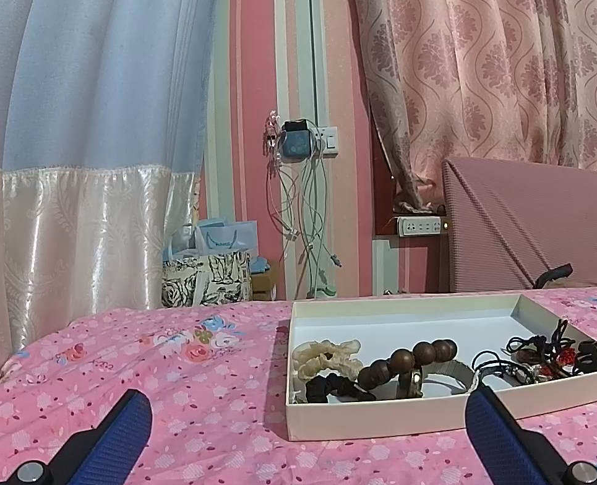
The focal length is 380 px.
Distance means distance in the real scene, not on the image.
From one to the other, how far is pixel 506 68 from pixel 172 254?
1232 millimetres

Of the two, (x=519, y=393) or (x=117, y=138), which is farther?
(x=117, y=138)

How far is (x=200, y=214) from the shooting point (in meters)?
1.213

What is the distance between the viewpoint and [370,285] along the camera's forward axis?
1247mm

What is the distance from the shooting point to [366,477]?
212 mm

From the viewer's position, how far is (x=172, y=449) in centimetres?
24.1

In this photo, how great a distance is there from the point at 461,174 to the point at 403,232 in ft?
0.872

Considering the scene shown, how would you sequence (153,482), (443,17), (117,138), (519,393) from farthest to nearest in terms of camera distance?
(443,17) → (117,138) → (519,393) → (153,482)

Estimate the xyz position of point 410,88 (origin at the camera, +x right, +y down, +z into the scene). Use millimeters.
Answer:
(357, -507, 1138)

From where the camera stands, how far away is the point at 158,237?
666mm

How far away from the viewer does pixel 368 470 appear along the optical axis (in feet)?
0.716

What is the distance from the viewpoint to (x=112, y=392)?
28.9cm

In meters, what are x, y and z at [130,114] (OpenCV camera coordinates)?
(-0.300, -0.237, 0.616)

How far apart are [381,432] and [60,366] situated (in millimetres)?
346

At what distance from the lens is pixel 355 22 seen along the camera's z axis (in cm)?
112.2

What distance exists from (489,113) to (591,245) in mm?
619

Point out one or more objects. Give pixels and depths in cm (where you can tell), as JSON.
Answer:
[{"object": "shallow cream box", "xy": [430, 416], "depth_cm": 25.1}, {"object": "brown wooden bead bracelet", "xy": [408, 365]}, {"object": "bedspread", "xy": [245, 479], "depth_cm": 21.3}, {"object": "cream scrunchie", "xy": [325, 358], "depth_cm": 33.3}, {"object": "black scrunchie", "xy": [328, 390], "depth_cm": 30.8}]

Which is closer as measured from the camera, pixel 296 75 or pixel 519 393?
pixel 519 393
